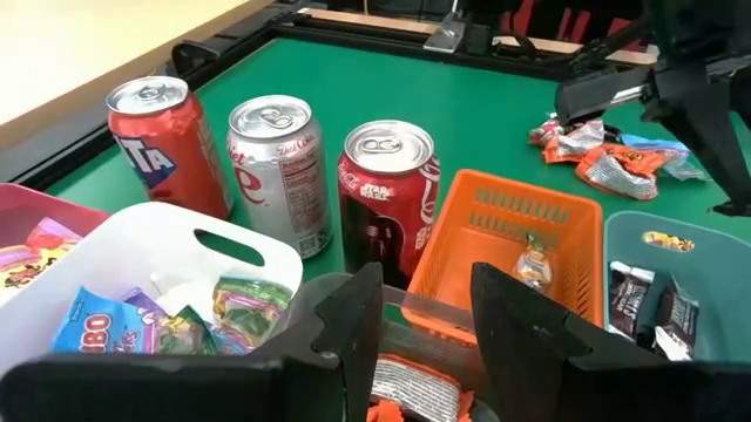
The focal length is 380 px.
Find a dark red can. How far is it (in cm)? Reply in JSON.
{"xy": [390, 168], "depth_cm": 21.7}
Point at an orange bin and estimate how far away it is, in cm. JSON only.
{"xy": [499, 209], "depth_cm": 32.6}
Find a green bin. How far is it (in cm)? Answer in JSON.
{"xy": [710, 270], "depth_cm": 28.0}
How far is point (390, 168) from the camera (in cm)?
21.7
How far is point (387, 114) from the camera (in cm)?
49.4
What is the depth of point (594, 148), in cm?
40.4
